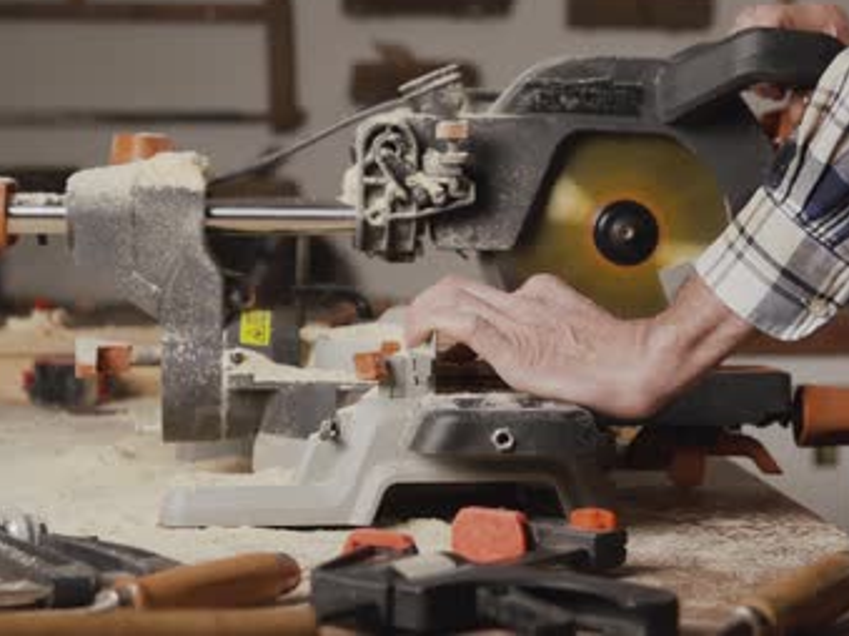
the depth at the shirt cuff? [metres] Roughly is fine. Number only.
1.6
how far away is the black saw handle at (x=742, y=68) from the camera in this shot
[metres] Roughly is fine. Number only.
1.8
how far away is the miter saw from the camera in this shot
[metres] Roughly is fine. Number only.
1.8
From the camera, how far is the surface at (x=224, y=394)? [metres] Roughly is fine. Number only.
1.8
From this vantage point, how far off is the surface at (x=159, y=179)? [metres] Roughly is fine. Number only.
1.8
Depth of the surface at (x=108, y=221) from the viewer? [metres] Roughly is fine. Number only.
1.8
